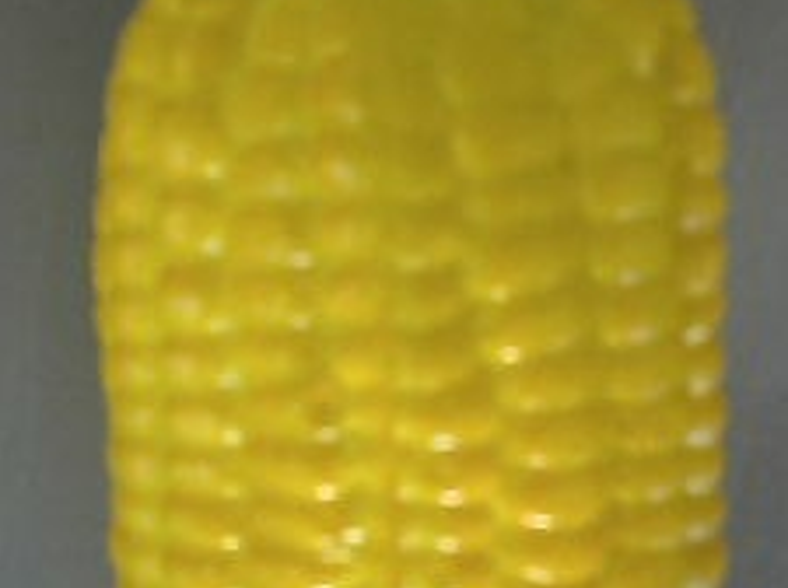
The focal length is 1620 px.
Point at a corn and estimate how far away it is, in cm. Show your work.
Position in the image: (411, 204)
Endpoints: (113, 516), (719, 516)
Span in the image = 719 - 113 = 606 px
Real span ~ 4.7 cm
Distance = focal length * real span / span in the image = 1620 * 4.7 / 606 = 12.6 cm
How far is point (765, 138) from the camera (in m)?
0.170
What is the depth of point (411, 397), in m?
0.117
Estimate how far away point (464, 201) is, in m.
0.116
